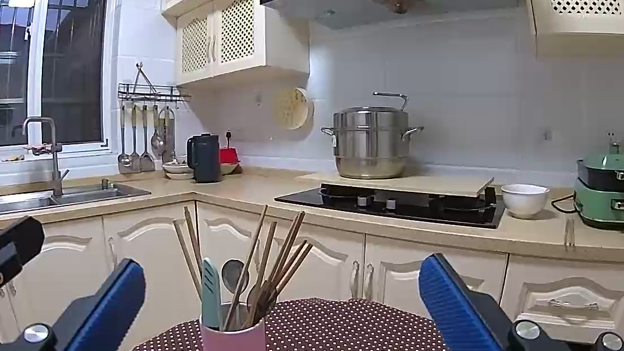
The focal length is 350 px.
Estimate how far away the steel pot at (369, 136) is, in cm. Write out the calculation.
Actual size ≈ 28.5 cm
Edges: (335, 160), (408, 123)
Size in pixels = √((408 − 335)² + (160 − 123)²) = 82 px
Depth = focal length × actual size / size in pixels = 350 × 28.5 / 82 = 121.6 cm
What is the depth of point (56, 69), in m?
1.502
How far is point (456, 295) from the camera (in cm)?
9.1
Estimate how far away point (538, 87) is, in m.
1.013
